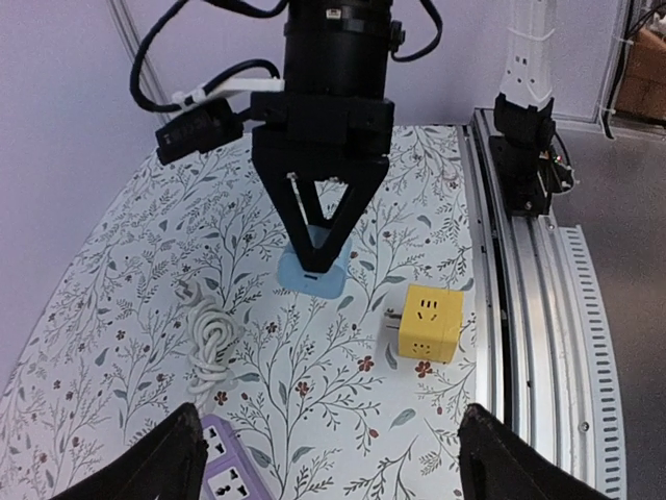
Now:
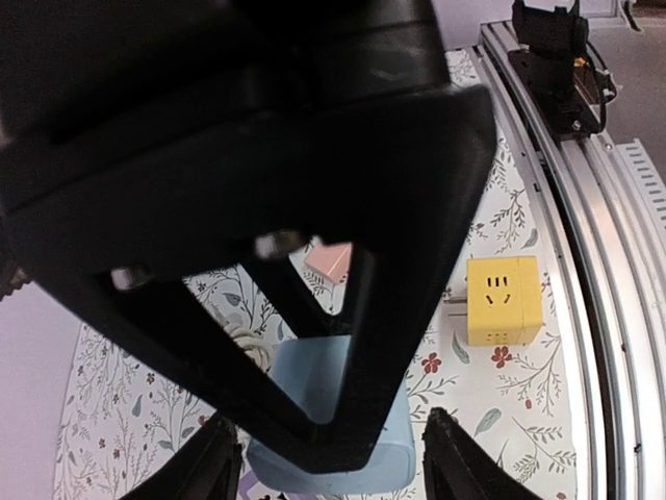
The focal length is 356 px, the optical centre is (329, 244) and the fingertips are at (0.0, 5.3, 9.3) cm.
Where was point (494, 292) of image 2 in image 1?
[425, 311]
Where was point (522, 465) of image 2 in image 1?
[427, 459]
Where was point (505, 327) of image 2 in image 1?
[428, 338]
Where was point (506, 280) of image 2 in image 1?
[436, 304]
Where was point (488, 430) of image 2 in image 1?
[402, 425]
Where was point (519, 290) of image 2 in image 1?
[445, 313]
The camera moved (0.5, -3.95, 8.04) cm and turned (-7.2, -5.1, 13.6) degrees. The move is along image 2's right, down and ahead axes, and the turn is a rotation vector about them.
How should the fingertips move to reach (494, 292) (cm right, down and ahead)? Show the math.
Same point in image 1: (425, 311)
Lens distortion: large, but it has little effect on this depth
With the camera's turn undone = (425, 311) rotated by (7.2, 5.1, -13.6) degrees = (466, 239)
Shift in y = 239 − 292 = -53 px
Pixels from centre = 239 − 244 = -5 px
Depth = (focal length × move down − pixels from centre × move ahead) ÷ shift = (356 × (-3.95) − (-5) × 8.04) ÷ (-53) = (-1406.2 − (-40.2)) ÷ (-53) = -1366 ÷ (-53) = 25.8 cm
Right of the camera ≈ 13.0 cm
Down from the camera ≈ 3.8 cm
From the fingertips = (right, down, depth) − fingertips = (13.0, 3.8, 25.8) − (0.0, 5.3, 9.3) = (13.0, -1.5, 16.5) cm
Would the fingertips close on that exact spot? no
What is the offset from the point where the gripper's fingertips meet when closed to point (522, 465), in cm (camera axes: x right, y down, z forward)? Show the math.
Same point in image 1: (427, 459)
Lens distortion: too large to triangulate
Estimated depth ≈ 22.1 cm
Right of the camera ≈ 15.7 cm
Down from the camera ≈ 17.9 cm
From the fingertips = (right, down, depth) − fingertips = (15.7, 17.9, 22.1) − (0.0, 5.3, 9.3) = (15.7, 12.6, 12.8) cm
Would the fingertips close on that exact spot? no
